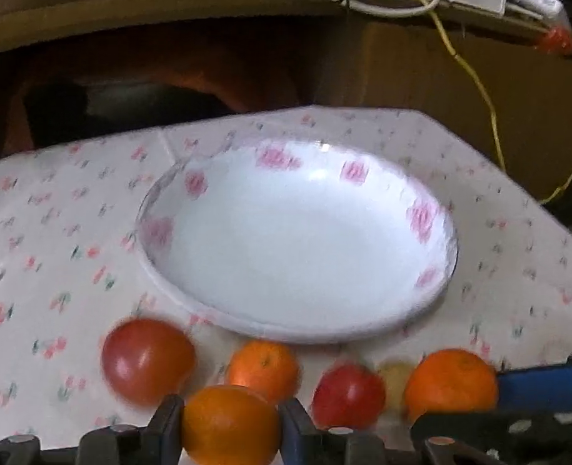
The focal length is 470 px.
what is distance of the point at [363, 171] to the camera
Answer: ~32.9 centimeters
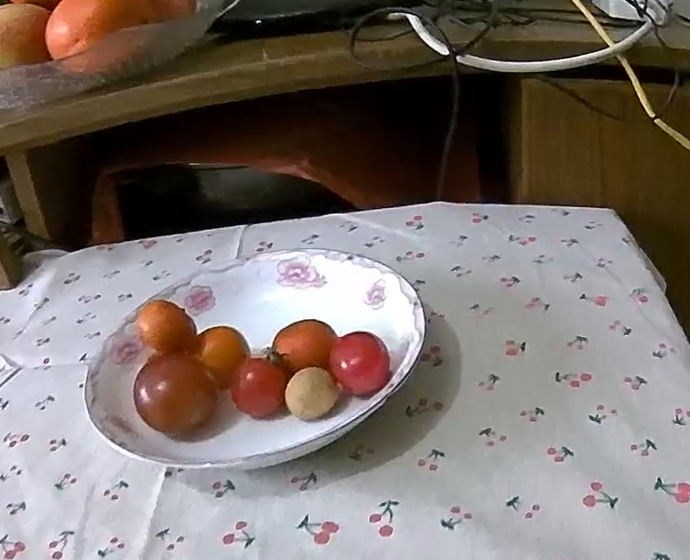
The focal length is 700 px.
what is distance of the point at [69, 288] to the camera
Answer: ~52.1 centimeters
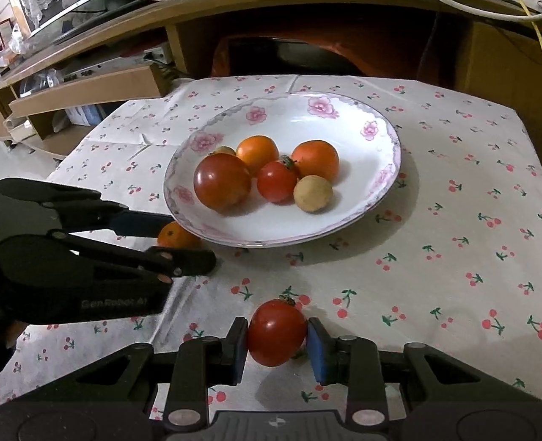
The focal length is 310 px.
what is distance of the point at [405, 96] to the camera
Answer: ~31.3 centimeters
